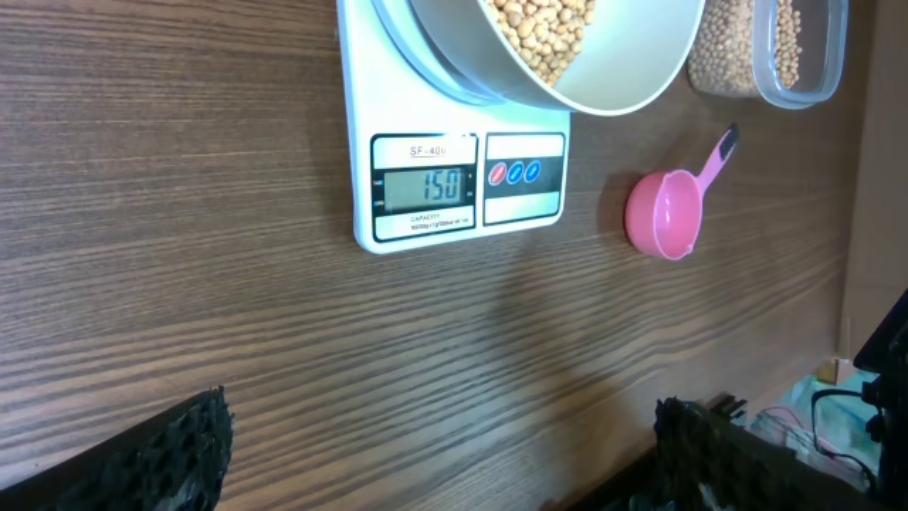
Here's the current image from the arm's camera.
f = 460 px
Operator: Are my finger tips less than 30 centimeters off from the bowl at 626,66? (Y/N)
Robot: Y
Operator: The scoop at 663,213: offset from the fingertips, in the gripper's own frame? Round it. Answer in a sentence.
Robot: Move the gripper 18 centimeters to the right, 7 centimeters down and 30 centimeters forward.
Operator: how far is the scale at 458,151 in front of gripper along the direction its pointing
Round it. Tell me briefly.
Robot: 18 centimeters from the fingertips.
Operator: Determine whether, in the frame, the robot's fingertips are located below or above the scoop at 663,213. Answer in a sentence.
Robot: In the frame, the robot's fingertips are below the scoop at 663,213.
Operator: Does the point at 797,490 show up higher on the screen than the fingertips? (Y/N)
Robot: N.
